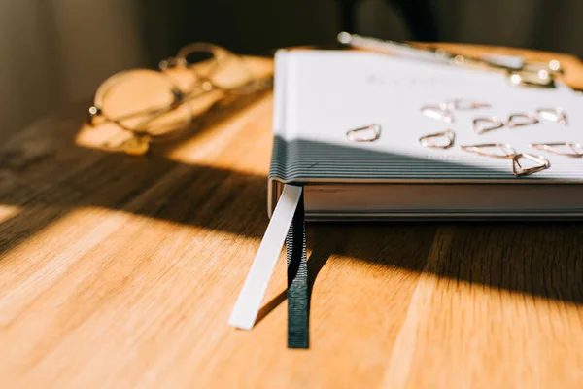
1. Could you tell me whether the dark ribbon bookmark near [297, 282] would fit into a gap 2 cm wide?
A. No B. Yes
B
2. How broad is the white ribbon bookmark near [265, 260] (cm)?
0.8 cm
3. Which one is farther, camera-wise: the eyeglasses or the white ribbon bookmark near [265, 260]?
A. the eyeglasses B. the white ribbon bookmark
A
4. Depth of the dark ribbon bookmark near [297, 282] from the viewer?
A. 5.3 cm B. 34.3 cm C. 9.9 cm D. 18.4 cm
B
